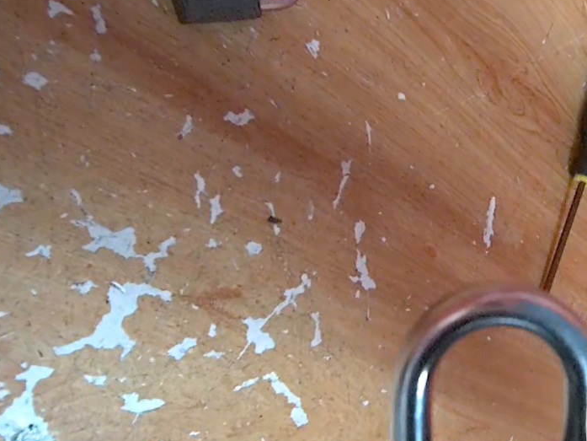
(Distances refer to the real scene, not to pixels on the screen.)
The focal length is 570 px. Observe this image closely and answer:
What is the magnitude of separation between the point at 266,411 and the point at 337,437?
4.1 cm

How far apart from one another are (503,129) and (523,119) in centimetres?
1.9

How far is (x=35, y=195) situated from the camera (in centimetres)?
22.3

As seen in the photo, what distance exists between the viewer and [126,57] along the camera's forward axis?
0.23m

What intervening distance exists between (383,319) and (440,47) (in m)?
0.14

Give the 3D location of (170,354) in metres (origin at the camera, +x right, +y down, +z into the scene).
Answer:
(-0.042, 0.048, 0.246)

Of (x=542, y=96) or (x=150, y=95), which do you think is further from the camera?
(x=542, y=96)

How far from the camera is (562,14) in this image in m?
0.34

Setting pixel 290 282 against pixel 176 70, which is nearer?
pixel 176 70

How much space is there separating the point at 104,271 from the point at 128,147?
0.04 m

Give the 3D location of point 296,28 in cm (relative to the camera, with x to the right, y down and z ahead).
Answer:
(0.5, -7.7, 25.8)

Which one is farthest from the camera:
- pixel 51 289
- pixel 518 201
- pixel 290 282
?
pixel 518 201

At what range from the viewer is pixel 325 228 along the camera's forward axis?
10.67 inches

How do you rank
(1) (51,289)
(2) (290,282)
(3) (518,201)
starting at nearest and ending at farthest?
(1) (51,289), (2) (290,282), (3) (518,201)

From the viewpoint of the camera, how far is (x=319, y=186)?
269mm

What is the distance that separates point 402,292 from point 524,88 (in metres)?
0.14

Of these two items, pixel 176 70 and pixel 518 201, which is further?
pixel 518 201

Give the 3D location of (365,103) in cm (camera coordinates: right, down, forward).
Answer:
(3.6, -5.3, 27.6)

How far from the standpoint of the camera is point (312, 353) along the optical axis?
0.895 ft

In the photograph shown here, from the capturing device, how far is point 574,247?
1.193 ft

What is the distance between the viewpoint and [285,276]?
264mm

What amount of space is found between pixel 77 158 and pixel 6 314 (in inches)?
2.01

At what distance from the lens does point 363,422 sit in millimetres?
288
